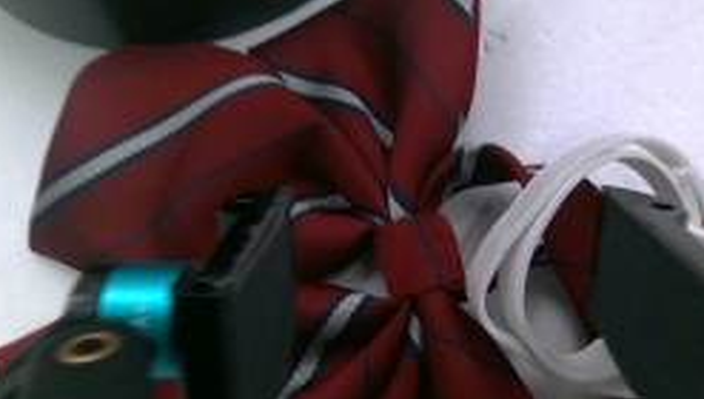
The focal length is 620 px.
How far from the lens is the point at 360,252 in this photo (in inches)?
5.15

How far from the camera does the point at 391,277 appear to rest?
12.1cm

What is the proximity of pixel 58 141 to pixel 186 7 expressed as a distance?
0.044 metres

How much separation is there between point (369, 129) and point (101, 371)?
83 mm

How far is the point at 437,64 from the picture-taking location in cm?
12.9

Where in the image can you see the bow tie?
(352,215)

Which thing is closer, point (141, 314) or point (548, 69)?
point (141, 314)

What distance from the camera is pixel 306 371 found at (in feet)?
0.417

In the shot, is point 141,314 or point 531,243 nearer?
point 141,314

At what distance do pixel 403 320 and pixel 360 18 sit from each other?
0.232 ft

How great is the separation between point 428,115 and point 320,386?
0.059m

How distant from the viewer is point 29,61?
0.557ft

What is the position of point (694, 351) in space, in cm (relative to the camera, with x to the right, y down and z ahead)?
(4.0, 1.8, 7.0)

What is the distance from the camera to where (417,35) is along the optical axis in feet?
0.434

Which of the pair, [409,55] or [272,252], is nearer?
[272,252]

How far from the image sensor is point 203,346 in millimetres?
73

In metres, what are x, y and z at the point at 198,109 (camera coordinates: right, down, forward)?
(-0.035, -0.020, 0.142)

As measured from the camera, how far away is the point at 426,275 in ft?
0.390
